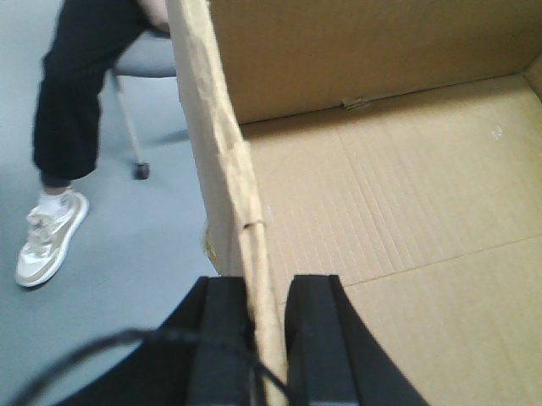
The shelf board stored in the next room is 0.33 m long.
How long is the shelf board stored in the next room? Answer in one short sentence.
The shelf board is 0.33 m long.
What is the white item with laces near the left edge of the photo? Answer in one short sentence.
It is a shoe on a person's foot.
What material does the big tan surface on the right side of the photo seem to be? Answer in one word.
Cardboard
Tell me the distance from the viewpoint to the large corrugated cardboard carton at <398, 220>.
31.9 centimetres
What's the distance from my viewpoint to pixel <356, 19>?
26.9 centimetres
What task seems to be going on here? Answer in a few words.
Gripping the edge of a box
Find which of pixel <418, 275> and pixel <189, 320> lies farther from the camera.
Pixel <418, 275>
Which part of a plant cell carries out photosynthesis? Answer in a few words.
The chloroplast
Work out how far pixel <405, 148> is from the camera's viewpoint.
34.6 centimetres
